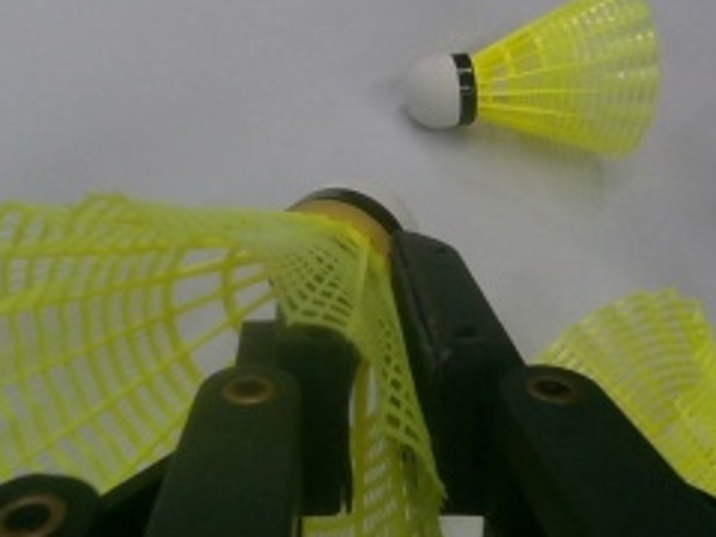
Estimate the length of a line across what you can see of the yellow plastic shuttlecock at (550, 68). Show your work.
Real span: about 8.2 cm
Edge pixels: (413, 68), (657, 68)
Span in pixels = 657 - 413 = 244 px
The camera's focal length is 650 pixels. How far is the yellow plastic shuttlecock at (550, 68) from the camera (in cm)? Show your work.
Depth = focal length * real span / span in pixels = 650 * 8.2 / 244 = 21.8 cm
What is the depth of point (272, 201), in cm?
21.5
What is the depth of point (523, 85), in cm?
23.2
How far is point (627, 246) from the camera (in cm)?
23.8
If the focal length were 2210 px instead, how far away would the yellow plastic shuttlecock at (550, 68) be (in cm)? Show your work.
Depth = focal length * real span / span in pixels = 2210 * 8.2 / 244 = 74.3 cm
